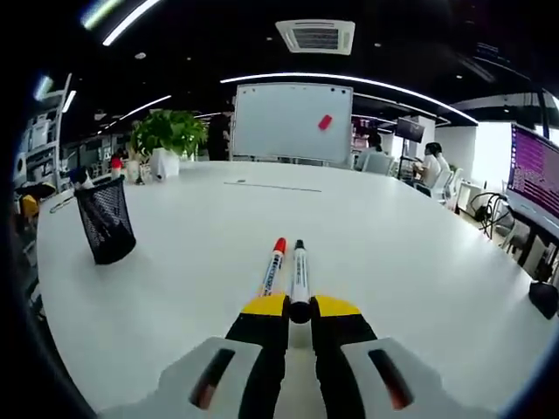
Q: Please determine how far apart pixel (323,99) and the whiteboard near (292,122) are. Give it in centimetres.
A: 29.6 centimetres
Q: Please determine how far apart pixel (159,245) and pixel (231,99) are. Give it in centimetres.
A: 534.9 centimetres
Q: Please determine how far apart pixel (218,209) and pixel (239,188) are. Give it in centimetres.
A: 16.5 centimetres
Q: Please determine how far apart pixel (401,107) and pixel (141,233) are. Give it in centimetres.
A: 687.2 centimetres
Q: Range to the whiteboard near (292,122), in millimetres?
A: 1237 millimetres
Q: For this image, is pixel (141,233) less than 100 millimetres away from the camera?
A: no
